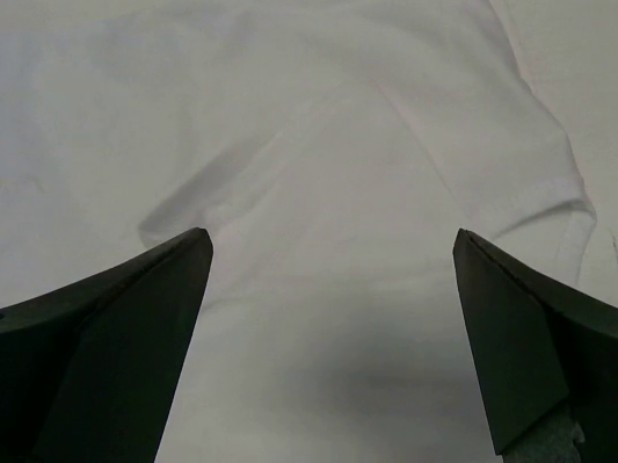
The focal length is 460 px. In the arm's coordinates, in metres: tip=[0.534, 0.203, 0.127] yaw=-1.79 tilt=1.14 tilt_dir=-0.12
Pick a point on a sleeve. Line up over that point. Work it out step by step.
Sleeve: at (537, 173)
Where the gripper would land: (381, 266)
Gap right in the image ≈ 0.085 m
Gap up in the image ≈ 0.048 m
Image right, in the arm's axes = (cos(yaw), sin(yaw)) = (cos(-1.79), sin(-1.79)) = (-0.217, -0.976)
Image up, in the arm's axes = (-sin(yaw), cos(yaw)) = (0.976, -0.217)
Move = gap right × image right + gap up × image up = 0.085 × (-0.217, -0.976) + 0.048 × (0.976, -0.217) = (0.028, -0.093) m
Target = tip + move = (0.534, 0.203) + (0.028, -0.093) = (0.562, 0.110) m
Distance to move = √(0.028² + (-0.093)²) = 0.097 m
Lined up to begin with (within 0.02 m)? 0.097 ≥ 0.02, so no
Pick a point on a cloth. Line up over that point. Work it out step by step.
Cloth: at (326, 103)
Where the gripper would land: (381, 266)
Gap right in the image ≈ -0.031 m
Gap up in the image ≈ 0.097 m
Image right, in the arm's axes = (cos(yaw), sin(yaw)) = (cos(-1.79), sin(-1.79)) = (-0.217, -0.976)
Image up, in the arm's axes = (-sin(yaw), cos(yaw)) = (0.976, -0.217)
Move = gap right × image right + gap up × image up = -0.031 × (-0.217, -0.976) + 0.097 × (0.976, -0.217) = (0.101, 0.009) m
Target = tip + move = (0.534, 0.203) + (0.101, 0.009) = (0.635, 0.212) m
Distance to move = √(0.101² + 0.009²) = 0.101 m
Lined up to begin with (within 0.02 m)? 0.101 ≥ 0.02, so no
